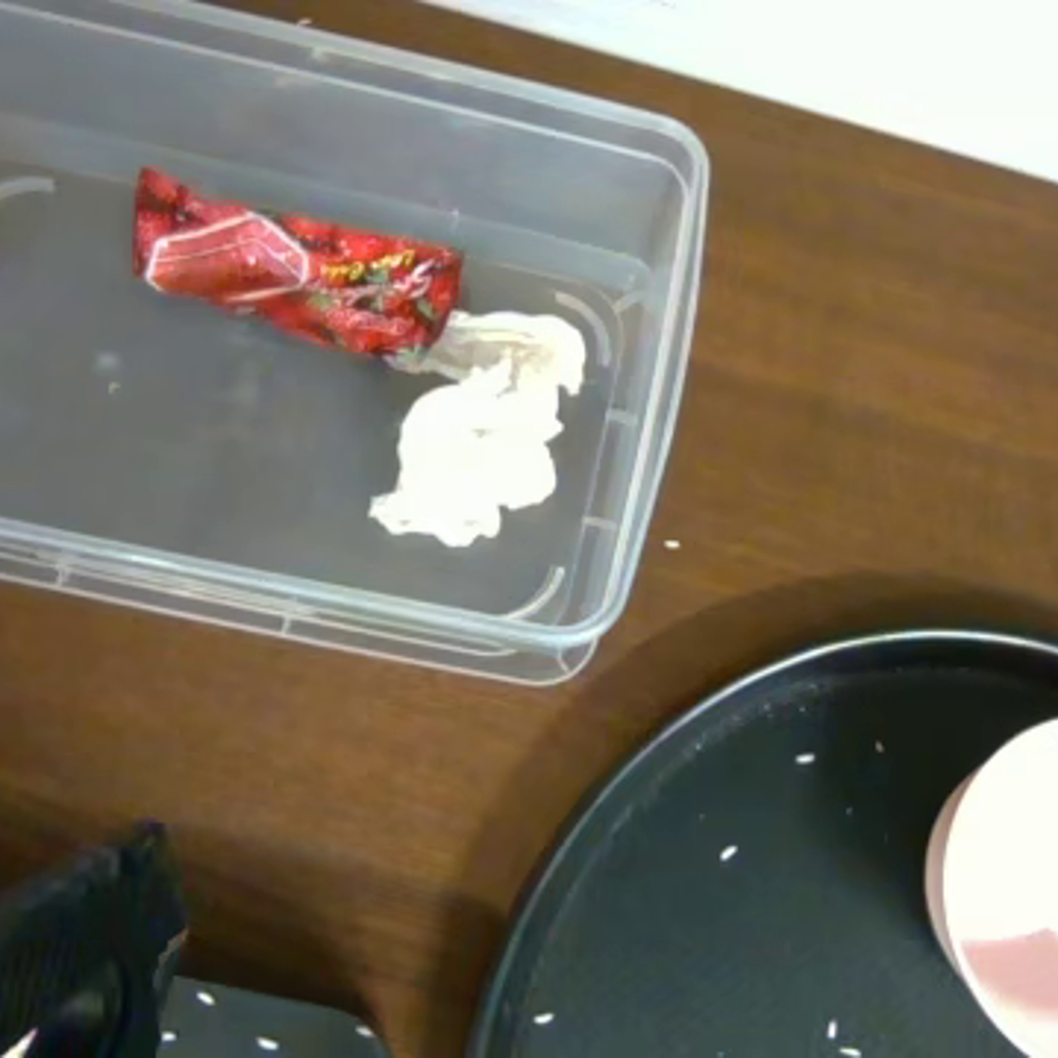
Prompt: Imagine wiping the image blank with a sideways stroke beginning at the right border. Does the round black tray @ (718, 927) vanish ahead of the centre point?
Response: yes

Prompt: Would the part of the round black tray @ (718, 927) survive a crop that discards the right half of the image?
Response: no

Prompt: Which side should I shove the red wrapper from, right or left, so it slides out of the frame across the closer side edge?
Response: right

Prompt: To push the red wrapper off the farther of the photo's left and right edges, which side of it do I poke, left or right?
Response: left

